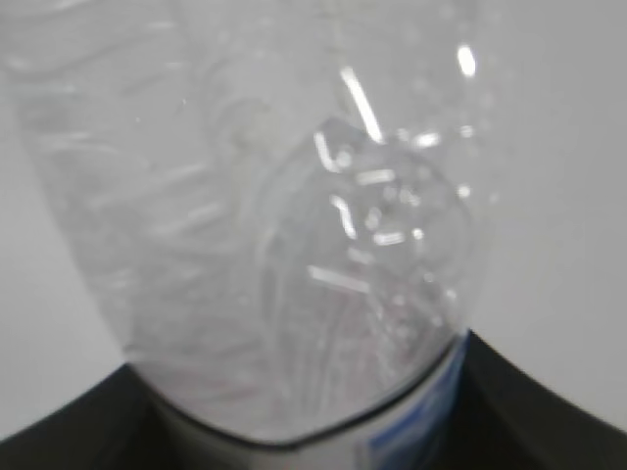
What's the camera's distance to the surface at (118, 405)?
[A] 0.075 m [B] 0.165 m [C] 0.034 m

A

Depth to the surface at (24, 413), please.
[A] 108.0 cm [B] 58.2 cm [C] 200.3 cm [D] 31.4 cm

D

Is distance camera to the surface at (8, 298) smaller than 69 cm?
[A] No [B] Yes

B

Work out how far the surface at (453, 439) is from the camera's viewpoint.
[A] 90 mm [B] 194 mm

A

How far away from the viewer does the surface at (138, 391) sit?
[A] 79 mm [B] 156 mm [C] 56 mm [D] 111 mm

A

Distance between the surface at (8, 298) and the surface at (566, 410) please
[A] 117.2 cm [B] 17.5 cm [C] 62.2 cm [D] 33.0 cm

D

